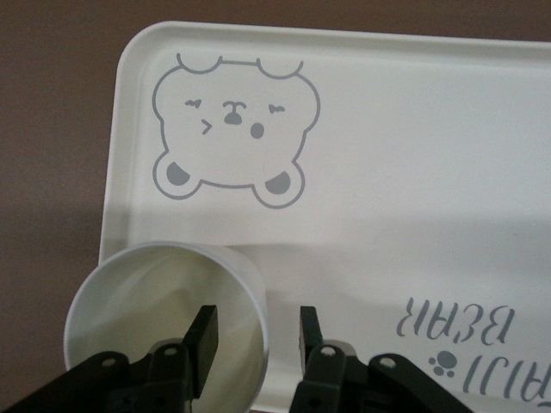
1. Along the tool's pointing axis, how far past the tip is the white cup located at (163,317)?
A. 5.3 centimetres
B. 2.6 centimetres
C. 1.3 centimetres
C.
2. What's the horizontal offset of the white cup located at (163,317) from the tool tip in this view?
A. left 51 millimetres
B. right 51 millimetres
A.
